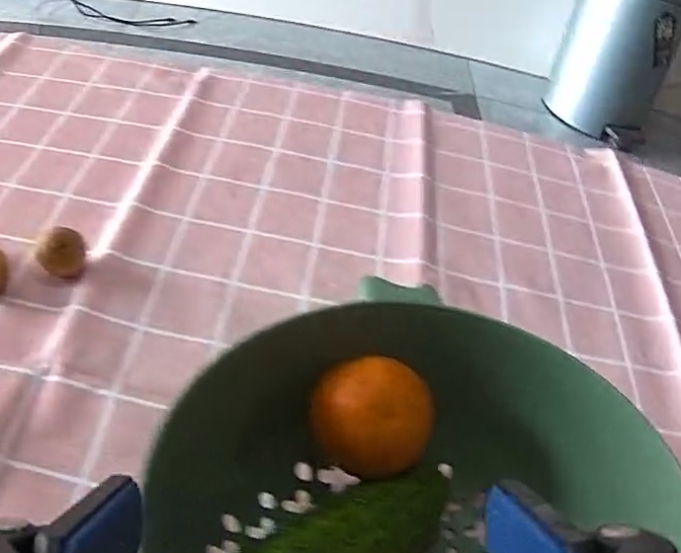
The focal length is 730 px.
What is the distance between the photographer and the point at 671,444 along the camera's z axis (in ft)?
1.230

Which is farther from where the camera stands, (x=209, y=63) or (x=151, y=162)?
(x=209, y=63)

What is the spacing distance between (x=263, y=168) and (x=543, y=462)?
281 mm

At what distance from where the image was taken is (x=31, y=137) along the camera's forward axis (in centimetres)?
47.6

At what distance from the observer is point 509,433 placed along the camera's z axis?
308mm

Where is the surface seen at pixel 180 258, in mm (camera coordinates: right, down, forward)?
(-90, -11, 412)

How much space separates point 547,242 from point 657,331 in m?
0.098

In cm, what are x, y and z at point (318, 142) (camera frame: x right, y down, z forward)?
(-1.5, -9.7, 53.1)

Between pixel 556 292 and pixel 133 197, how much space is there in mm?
269

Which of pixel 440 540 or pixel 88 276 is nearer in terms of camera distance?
pixel 440 540

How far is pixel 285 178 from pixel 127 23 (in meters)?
1.294

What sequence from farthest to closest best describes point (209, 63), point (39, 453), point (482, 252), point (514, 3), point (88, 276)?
point (514, 3), point (209, 63), point (482, 252), point (88, 276), point (39, 453)

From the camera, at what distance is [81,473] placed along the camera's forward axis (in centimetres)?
29.7

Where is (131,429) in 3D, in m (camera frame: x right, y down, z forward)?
(-0.094, 0.068, 0.321)

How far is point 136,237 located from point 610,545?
0.364 m

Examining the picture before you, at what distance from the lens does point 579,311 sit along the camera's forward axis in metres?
0.446

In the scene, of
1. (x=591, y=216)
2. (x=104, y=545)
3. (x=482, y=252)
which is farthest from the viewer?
(x=591, y=216)

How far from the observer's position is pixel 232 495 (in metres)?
0.276

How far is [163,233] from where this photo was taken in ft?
1.394

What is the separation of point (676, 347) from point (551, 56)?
1.453m

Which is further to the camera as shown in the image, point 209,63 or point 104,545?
point 209,63

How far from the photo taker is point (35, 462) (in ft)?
0.970

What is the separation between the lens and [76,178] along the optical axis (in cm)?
45.0
